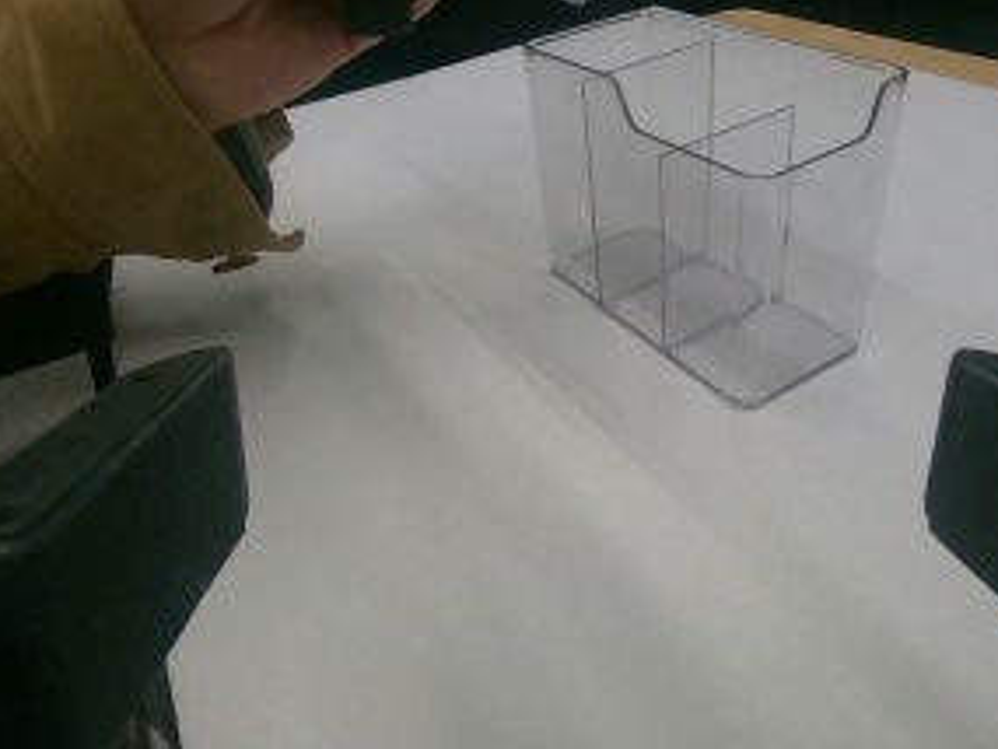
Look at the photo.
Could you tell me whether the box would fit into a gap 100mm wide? no
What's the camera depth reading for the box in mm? 280
